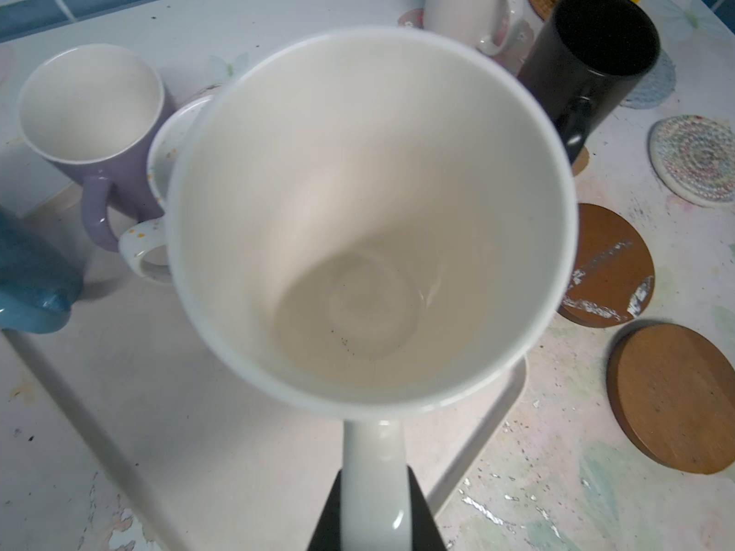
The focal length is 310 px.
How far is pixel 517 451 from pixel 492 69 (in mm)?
251

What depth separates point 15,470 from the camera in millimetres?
212

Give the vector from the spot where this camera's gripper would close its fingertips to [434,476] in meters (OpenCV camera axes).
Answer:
(0.048, 0.084, 0.129)

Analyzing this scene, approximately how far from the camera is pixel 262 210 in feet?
0.270

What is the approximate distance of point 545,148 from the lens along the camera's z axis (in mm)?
65

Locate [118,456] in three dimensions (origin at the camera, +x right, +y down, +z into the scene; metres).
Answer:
(-0.176, 0.120, 0.216)

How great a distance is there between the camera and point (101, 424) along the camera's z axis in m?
0.221

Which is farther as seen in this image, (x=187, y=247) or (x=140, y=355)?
(x=140, y=355)

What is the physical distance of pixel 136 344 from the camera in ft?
0.783

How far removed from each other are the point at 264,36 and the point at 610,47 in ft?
1.046

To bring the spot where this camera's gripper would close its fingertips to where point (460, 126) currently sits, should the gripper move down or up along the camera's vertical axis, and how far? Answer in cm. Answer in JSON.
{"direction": "up", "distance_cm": 9.0}

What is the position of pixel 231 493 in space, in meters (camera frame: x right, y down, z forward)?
(-0.095, 0.143, 0.211)

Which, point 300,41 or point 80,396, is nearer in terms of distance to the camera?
point 300,41

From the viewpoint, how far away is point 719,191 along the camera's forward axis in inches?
12.13

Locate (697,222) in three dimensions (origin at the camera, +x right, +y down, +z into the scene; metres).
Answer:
(0.328, -0.049, 0.303)

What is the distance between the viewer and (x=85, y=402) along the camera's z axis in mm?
225

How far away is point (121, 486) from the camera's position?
0.210 meters

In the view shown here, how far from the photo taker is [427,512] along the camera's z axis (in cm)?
7.0

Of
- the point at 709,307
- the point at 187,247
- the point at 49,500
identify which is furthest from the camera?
the point at 709,307

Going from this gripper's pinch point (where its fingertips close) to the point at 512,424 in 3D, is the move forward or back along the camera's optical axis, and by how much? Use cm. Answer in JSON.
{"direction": "forward", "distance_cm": 14.4}

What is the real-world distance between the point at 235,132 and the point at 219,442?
0.224 meters

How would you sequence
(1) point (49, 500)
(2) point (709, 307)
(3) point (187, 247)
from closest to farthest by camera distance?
(3) point (187, 247)
(1) point (49, 500)
(2) point (709, 307)

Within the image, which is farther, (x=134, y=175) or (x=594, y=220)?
(x=594, y=220)

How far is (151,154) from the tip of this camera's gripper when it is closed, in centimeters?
19.3

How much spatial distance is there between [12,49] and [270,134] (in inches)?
17.17

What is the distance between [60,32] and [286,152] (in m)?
0.425

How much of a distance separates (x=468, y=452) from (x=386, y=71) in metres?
0.241
